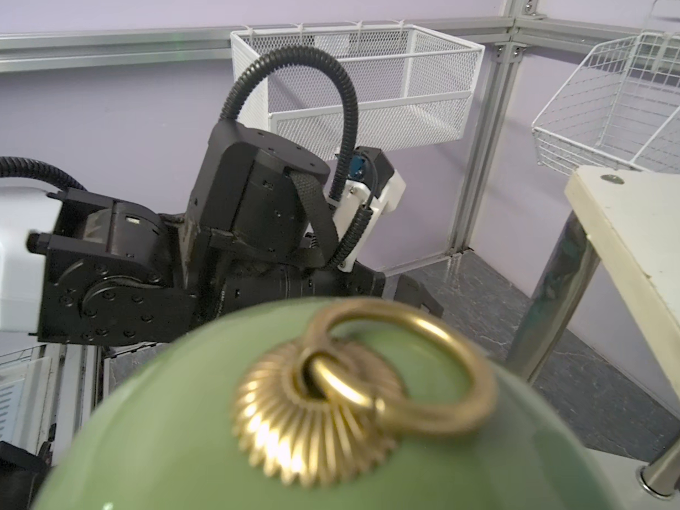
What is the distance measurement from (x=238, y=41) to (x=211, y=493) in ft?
1.472

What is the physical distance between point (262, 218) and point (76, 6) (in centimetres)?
36.8

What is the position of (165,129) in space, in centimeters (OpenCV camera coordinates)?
(-22.7, -15.1, 47.6)

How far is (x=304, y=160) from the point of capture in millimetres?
217

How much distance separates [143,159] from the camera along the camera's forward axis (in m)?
0.479

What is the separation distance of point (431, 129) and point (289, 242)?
1.102 feet

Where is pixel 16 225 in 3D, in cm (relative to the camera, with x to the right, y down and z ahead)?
(-15.5, -1.3, 16.8)

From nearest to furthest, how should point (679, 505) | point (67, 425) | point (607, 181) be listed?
point (607, 181)
point (679, 505)
point (67, 425)

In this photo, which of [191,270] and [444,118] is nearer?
[191,270]

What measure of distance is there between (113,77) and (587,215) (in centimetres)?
48.0

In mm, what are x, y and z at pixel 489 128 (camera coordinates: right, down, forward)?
(267, -210, 702)

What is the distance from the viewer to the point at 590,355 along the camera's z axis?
59.3 cm

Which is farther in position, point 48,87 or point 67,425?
point 67,425

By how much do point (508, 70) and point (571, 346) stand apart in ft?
1.428

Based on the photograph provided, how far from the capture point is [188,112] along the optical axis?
48.1 cm

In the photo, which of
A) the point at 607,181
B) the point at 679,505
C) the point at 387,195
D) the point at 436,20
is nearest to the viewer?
the point at 607,181

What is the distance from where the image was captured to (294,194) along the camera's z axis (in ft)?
0.684

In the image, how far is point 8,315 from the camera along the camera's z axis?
0.544 ft

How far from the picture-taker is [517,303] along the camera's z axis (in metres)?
0.690

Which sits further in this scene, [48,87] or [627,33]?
[627,33]

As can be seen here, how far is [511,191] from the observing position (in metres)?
0.686

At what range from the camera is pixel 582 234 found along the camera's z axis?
0.258 metres

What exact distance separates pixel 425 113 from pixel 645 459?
0.478 m
